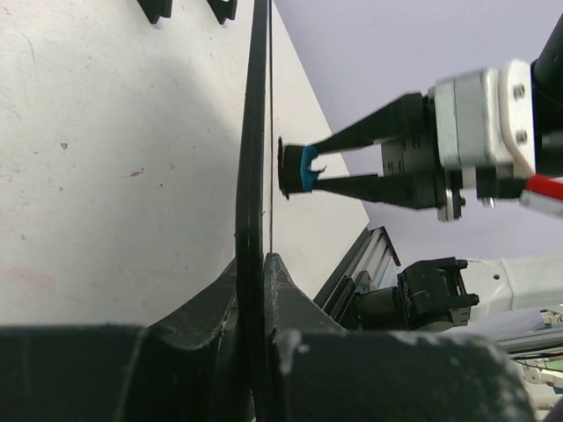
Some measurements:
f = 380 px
Which object lies further away from the lens, the point at (27,304) or the point at (197,291)?
Options: the point at (27,304) | the point at (197,291)
the point at (197,291)
Checking: how far is the point at (195,32) from my camera right now?
Options: 93.1 centimetres | 43.5 centimetres | 199.6 centimetres | 20.3 centimetres
43.5 centimetres
What is the direct line distance between the point at (54,267) and the point at (27,304)?
2.5 centimetres
Estimate the real-world distance between the point at (116,134) and the point at (164,128).
Options: 11.8 centimetres | 5.5 centimetres
5.5 centimetres
Give me the range from the camera to the point at (54,267).
Options: 21.0 centimetres | 44.4 centimetres
21.0 centimetres
Depth-wise, the point at (116,134) or the point at (164,128): which comes first?
Options: the point at (116,134) | the point at (164,128)
the point at (116,134)
